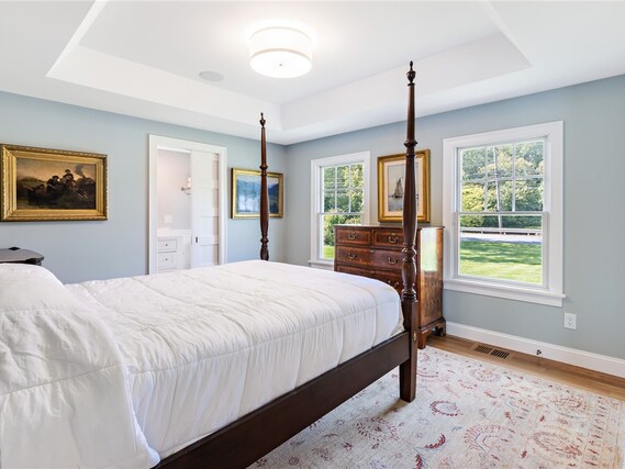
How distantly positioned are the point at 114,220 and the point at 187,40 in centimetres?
204

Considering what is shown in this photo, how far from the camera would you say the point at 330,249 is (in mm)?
4998

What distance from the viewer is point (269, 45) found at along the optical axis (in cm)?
257

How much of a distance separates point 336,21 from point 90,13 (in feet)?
5.01

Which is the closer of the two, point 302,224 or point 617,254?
point 617,254

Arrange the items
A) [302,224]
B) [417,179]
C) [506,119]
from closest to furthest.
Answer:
[506,119], [417,179], [302,224]

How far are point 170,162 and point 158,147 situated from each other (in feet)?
7.16

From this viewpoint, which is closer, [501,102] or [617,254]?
[617,254]

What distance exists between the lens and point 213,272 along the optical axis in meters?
2.61

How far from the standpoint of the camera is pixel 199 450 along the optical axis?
3.94 ft

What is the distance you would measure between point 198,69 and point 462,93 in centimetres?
246

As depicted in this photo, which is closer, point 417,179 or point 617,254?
point 617,254

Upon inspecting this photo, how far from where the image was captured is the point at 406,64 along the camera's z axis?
10.5 ft

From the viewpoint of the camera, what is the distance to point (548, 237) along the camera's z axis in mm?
3036

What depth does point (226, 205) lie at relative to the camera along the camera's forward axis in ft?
15.6

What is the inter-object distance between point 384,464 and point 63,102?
159 inches

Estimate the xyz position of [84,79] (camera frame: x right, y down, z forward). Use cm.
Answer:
(-189, -129, 300)

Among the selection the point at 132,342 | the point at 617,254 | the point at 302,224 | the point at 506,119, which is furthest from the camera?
the point at 302,224

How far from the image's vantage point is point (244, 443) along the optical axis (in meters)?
1.34

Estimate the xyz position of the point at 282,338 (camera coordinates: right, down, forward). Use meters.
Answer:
(-0.12, 0.44, 1.50)

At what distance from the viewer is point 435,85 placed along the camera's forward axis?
10.00 feet

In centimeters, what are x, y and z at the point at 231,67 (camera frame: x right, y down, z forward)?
(-75, -155, 331)

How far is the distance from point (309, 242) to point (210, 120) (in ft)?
6.93
